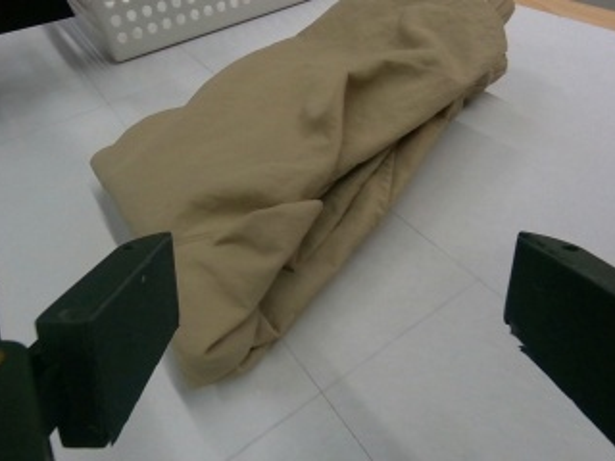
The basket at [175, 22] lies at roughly 404 mm from the camera.
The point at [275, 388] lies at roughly 174 mm from the camera.
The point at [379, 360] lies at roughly 179 mm from the camera.
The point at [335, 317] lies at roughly 195 mm from the camera.
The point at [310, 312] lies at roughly 198 mm from the camera.
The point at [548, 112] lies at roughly 295 mm from the camera.
